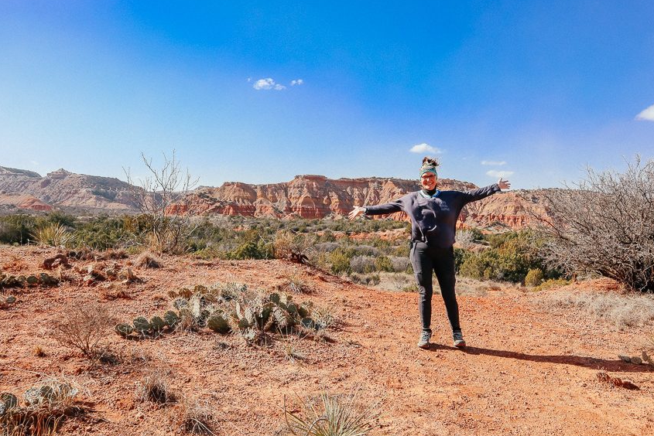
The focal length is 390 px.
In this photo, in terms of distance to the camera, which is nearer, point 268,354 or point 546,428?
point 546,428

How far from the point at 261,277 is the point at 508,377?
4.91m

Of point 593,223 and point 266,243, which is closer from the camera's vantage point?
point 593,223

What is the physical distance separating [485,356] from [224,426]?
3050mm

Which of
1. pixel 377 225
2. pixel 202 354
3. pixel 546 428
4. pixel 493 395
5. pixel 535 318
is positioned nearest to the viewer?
pixel 546 428

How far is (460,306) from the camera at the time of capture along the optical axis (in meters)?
6.87

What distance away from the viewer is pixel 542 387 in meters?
3.59

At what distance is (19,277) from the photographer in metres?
6.14

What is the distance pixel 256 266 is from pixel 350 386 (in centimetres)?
566

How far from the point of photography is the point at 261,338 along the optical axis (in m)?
4.49

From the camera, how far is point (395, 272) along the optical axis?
14.6 meters

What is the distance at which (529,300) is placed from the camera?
7.53 meters

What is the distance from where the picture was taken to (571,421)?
294cm

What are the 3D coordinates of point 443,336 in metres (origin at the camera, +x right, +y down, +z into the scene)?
(1.57, 1.60, 5.13)

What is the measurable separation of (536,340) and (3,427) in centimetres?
553

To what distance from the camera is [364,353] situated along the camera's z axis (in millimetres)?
4330

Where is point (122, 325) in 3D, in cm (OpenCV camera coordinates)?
(-226, 120, 440)

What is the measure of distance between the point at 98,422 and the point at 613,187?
8771 millimetres

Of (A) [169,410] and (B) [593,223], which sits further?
(B) [593,223]

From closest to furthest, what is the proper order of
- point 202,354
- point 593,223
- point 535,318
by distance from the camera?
point 202,354 → point 535,318 → point 593,223

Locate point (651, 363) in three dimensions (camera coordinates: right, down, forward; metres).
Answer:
(3.64, 1.64, 4.18)

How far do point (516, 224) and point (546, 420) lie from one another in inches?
2147

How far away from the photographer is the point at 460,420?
9.52ft
